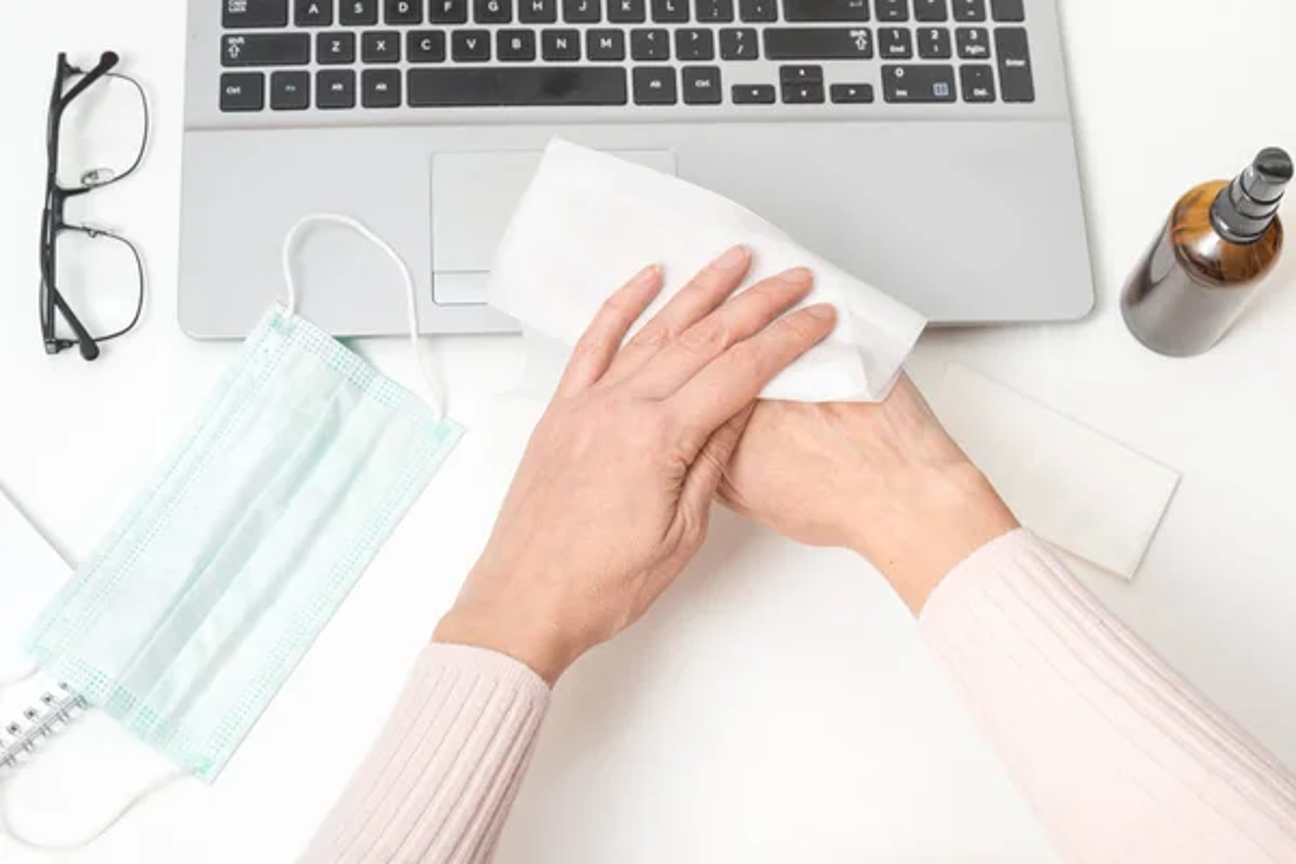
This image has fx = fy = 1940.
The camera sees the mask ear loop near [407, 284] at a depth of 81.3 cm.
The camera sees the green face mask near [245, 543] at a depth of 79.9 cm.
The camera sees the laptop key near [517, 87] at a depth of 82.9 cm.
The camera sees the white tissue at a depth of 77.1 cm.
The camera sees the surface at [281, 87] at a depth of 82.3 cm.
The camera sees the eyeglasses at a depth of 83.9 cm.
